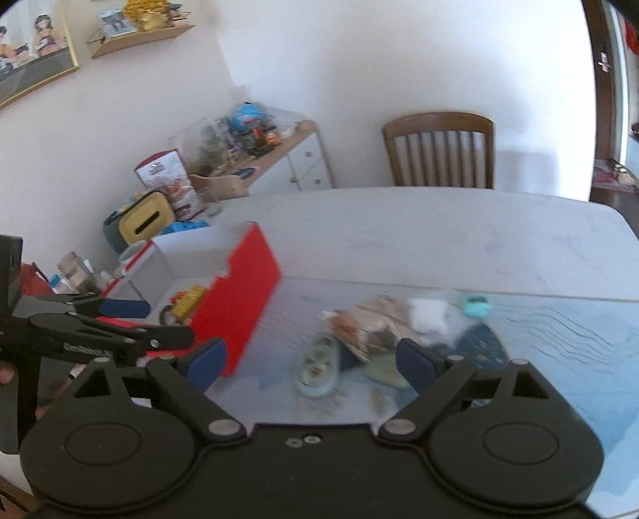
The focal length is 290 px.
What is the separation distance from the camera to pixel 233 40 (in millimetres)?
1057

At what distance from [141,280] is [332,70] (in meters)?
1.101

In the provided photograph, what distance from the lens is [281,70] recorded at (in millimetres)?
1119

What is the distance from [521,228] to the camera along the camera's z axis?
0.419m

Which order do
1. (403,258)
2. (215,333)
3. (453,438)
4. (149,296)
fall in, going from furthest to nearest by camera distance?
(149,296) → (403,258) → (215,333) → (453,438)

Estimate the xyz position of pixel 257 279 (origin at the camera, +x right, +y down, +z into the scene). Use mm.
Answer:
(-83, 11, 446)

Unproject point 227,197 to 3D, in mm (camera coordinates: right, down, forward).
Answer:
(-273, -239, 908)

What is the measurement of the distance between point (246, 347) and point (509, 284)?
0.384 meters

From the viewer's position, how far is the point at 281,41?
101.3 centimetres

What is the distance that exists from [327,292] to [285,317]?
0.073 meters

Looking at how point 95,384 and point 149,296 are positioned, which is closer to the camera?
point 95,384

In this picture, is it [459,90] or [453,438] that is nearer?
[453,438]

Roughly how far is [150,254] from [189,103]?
2.769 ft

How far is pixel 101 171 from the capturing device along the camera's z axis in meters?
0.745

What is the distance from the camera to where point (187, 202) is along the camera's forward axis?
842 millimetres

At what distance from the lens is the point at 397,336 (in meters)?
0.314

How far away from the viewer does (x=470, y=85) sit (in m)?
0.874

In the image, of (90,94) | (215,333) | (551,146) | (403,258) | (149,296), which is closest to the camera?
(215,333)

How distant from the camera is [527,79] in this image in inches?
28.99

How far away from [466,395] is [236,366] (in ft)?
1.180

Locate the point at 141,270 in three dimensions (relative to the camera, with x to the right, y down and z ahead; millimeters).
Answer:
(-346, -2, 529)

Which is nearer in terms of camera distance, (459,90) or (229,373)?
(229,373)

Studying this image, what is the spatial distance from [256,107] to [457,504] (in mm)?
1479
